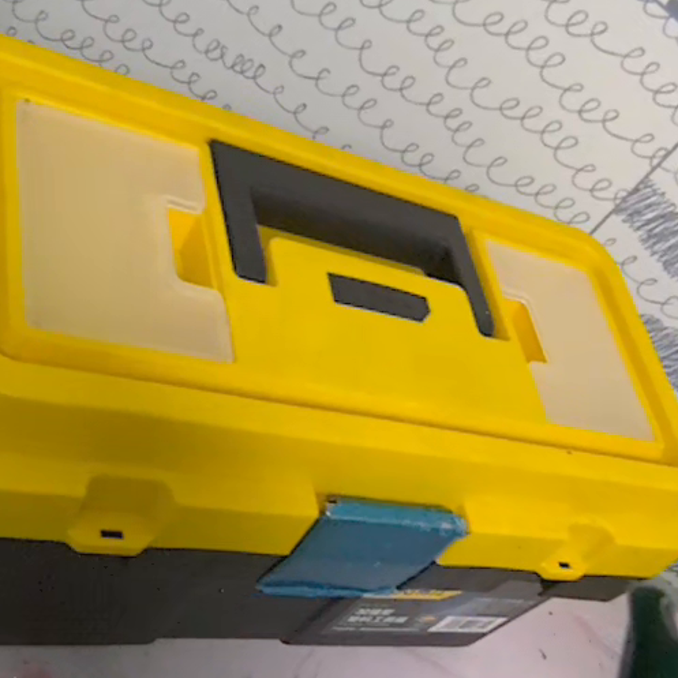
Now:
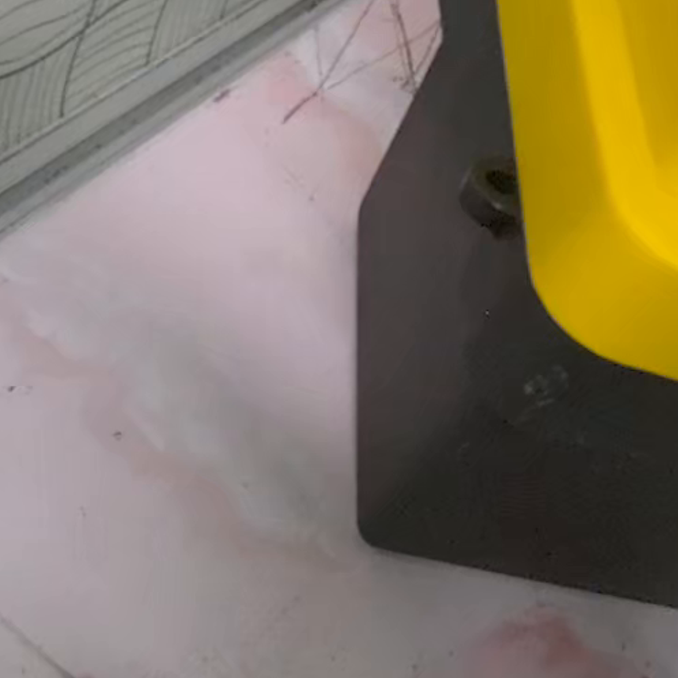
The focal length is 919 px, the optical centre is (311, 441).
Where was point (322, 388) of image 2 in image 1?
out of view
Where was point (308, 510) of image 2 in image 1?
out of view
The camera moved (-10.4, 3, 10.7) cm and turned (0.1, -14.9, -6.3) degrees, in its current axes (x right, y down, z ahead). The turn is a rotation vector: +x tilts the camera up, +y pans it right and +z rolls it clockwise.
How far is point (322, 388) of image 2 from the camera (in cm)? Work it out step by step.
Match in image 1: out of view, so can't triangulate
Depth by eye ≈ 31.8 cm
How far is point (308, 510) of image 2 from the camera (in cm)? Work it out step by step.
Match in image 1: out of view, so can't triangulate
Depth by eye ≈ 29.4 cm
